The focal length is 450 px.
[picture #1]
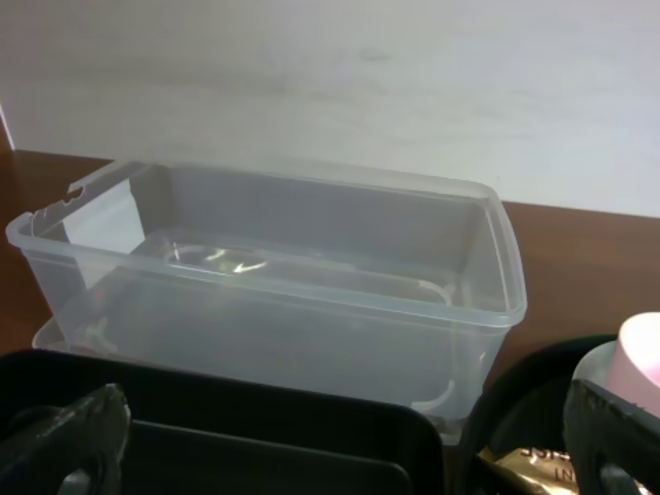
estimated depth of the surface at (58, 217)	32.4 cm
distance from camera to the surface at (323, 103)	58.8 cm
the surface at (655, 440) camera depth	6.6 cm
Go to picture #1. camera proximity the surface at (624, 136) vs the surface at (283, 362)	the surface at (283, 362)
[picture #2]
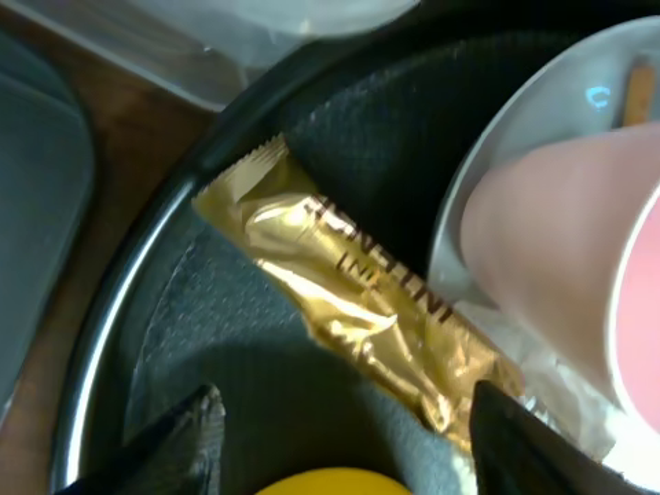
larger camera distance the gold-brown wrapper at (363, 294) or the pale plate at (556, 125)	the pale plate
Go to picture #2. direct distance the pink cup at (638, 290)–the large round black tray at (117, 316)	15.2 cm
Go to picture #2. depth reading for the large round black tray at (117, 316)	13.2 cm
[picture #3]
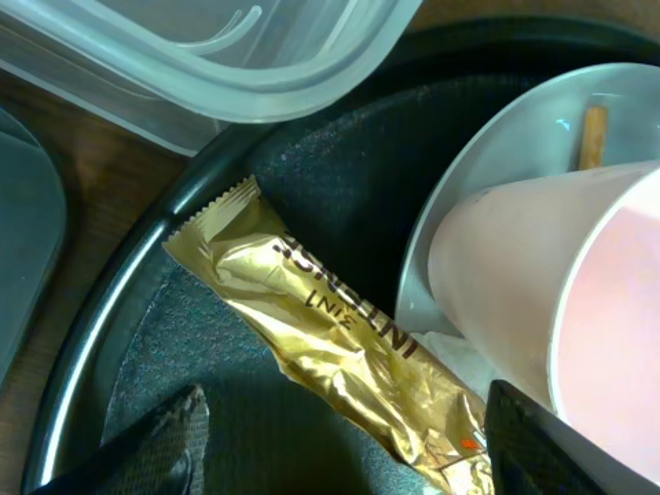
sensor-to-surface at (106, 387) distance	14.9 cm
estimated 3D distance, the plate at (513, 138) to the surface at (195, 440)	14.7 cm
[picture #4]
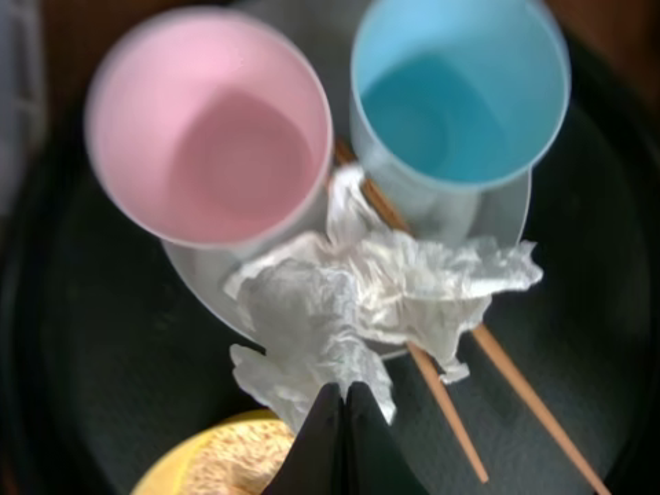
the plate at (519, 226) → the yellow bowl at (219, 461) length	19.0 cm
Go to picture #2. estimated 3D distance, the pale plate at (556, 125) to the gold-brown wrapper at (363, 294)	10.1 cm
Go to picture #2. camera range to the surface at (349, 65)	14.0 cm
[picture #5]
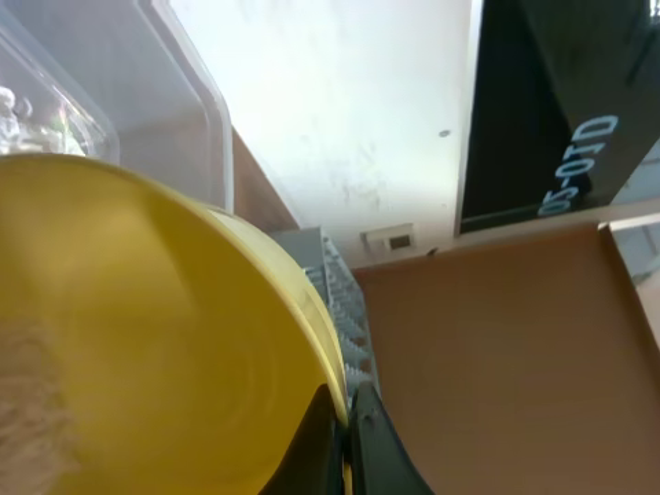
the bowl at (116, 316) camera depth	13.3 cm
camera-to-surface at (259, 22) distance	54.5 cm
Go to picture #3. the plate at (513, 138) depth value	16.6 cm
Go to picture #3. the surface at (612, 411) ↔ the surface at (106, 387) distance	15.2 cm
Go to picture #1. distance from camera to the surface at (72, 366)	28.1 cm
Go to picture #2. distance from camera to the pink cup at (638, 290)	12.5 cm
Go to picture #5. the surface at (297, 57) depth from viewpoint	59.8 cm
